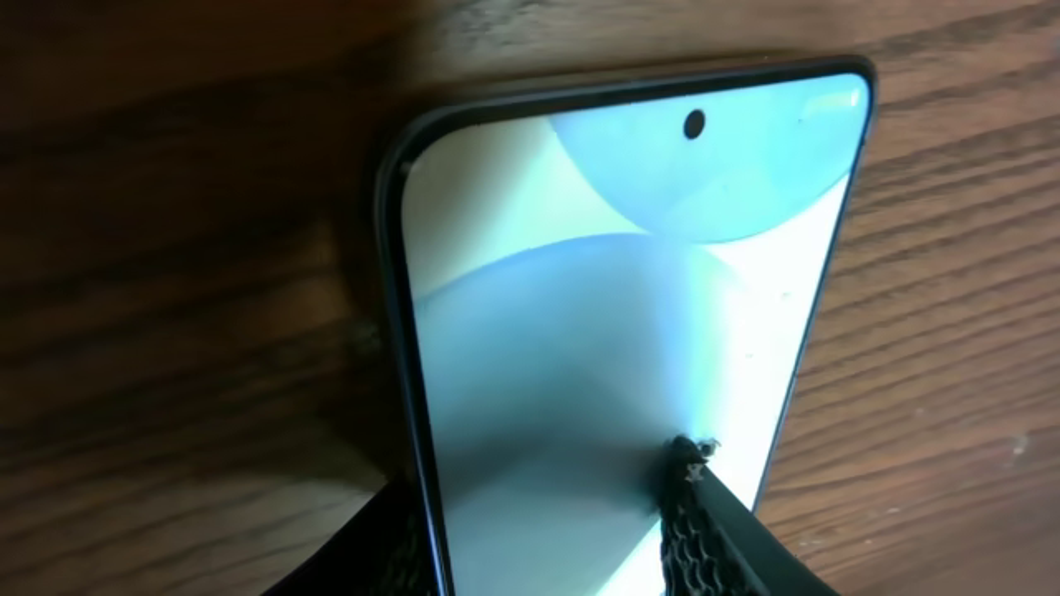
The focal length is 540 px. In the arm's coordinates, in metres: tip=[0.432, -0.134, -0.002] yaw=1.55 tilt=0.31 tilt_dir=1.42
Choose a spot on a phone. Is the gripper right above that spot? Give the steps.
Phone: pixel (608, 214)
Going straight down, the gripper lands at: (525, 488)
Gap right in the image ≈ 0.010 m
Gap up in the image ≈ 0.051 m
Image right, in the arm's axes = (cos(yaw), sin(yaw)) = (cos(1.55), sin(1.55)) = (0.021, 1.000)
Image up, in the arm's axes = (-sin(yaw), cos(yaw)) = (-1.000, 0.021)
Move = gap right × image right + gap up × image up = 0.010 × (0.021, 1.000) + 0.051 × (-1.000, 0.021) = (-0.051, 0.011) m
Target = tip + move = (0.432, -0.134) + (-0.051, 0.011) = (0.381, -0.123) m
Length of the move = √((-0.051)² + 0.011²) = 0.052 m
Lined up (within 0.02 m)? 0.052 ≥ 0.02, so no
